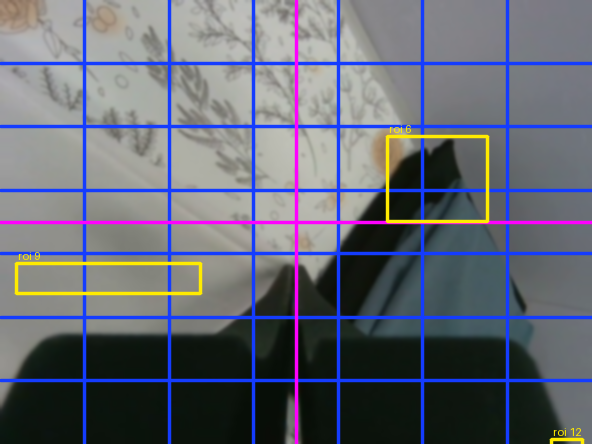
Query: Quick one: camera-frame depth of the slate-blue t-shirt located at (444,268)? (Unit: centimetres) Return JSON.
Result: {"value_cm": 26.2}
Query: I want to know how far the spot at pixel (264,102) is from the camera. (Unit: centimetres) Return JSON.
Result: {"value_cm": 23.5}
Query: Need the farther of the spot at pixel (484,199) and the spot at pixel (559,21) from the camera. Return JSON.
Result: {"value": "spot at pixel (484,199)"}
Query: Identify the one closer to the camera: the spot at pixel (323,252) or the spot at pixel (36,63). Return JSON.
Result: {"value": "spot at pixel (36,63)"}
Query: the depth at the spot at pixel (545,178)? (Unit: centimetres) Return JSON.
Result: {"value_cm": 30.5}
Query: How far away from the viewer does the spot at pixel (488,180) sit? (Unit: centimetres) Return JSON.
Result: {"value_cm": 34.4}
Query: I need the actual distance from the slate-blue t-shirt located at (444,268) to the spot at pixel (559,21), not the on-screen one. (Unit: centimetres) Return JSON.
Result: {"value_cm": 17.0}
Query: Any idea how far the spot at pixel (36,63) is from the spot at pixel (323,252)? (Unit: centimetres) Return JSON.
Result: {"value_cm": 19.8}
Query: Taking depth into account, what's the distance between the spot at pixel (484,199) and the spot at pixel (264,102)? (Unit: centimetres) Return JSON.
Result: {"value_cm": 25.3}
